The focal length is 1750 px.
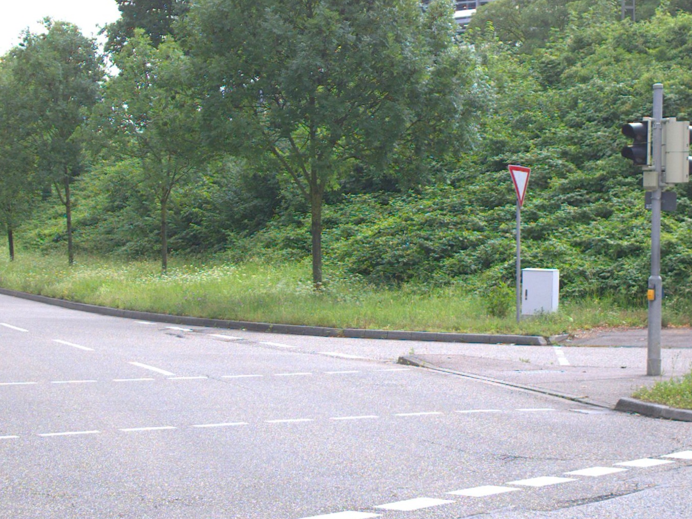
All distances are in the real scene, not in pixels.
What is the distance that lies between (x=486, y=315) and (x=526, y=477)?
20576 mm

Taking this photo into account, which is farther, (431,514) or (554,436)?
(554,436)

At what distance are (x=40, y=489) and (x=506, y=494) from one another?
291cm

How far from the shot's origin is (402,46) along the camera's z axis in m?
36.8

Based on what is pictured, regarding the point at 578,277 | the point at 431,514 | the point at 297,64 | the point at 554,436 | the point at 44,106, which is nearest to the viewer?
the point at 431,514

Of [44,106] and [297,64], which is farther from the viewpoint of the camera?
[44,106]

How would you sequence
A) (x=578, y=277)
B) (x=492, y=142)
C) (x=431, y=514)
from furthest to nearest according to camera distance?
(x=492, y=142)
(x=578, y=277)
(x=431, y=514)

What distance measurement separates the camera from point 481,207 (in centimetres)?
4240

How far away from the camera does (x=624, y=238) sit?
35912 millimetres

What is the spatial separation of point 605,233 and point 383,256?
7.87 m

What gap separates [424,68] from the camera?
121 feet

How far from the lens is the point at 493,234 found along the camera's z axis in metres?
39.1

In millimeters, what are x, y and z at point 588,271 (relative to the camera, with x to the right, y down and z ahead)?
(4882, 245, 35322)

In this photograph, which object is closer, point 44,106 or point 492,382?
point 492,382

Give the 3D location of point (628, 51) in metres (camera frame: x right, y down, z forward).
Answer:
(7.44, -5.43, 46.31)

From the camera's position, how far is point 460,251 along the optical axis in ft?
130

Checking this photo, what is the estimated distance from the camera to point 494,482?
449 inches

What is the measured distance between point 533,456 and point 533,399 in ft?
16.6

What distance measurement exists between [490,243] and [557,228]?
151 centimetres

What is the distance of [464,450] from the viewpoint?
43.5 feet

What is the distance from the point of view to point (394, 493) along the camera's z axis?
35.8 feet

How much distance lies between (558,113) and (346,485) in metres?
35.1

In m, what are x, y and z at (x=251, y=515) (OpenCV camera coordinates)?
(-0.54, 1.44, 9.97)
